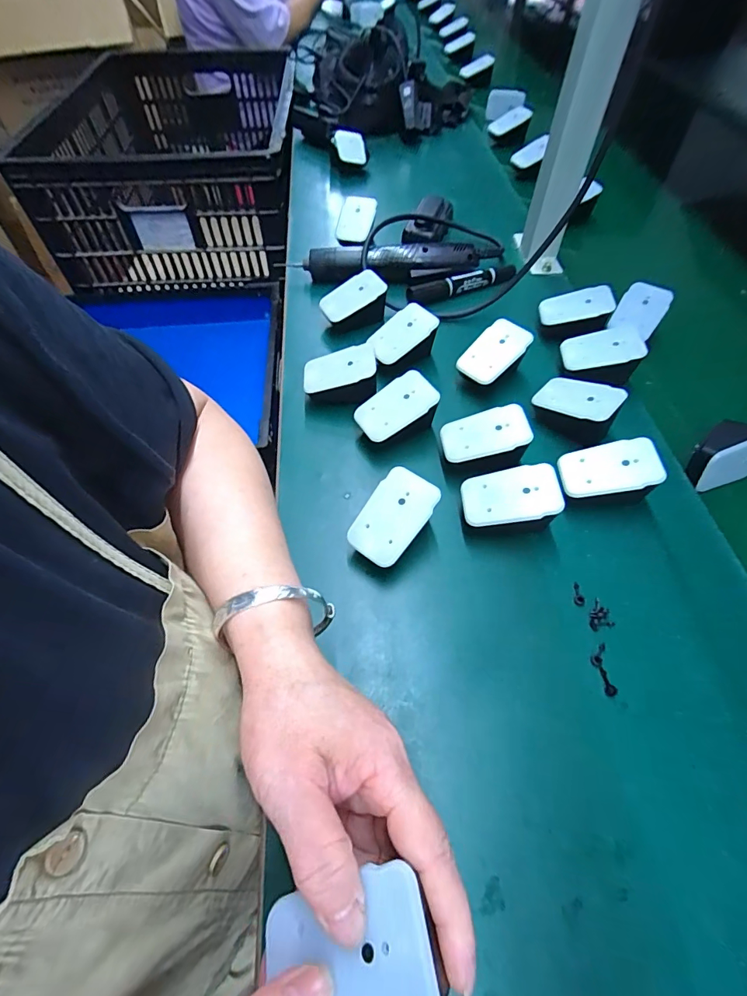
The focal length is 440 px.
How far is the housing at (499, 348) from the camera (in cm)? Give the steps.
Edges: (519, 326), (469, 380)
Actual size ≈ 7.0 cm
Size in the image = √((519 − 469)² + (380 − 326)²) = 74 px
Depth = focal length × actual size / size in the image = 440 × 7.0 / 74 = 41.6 cm
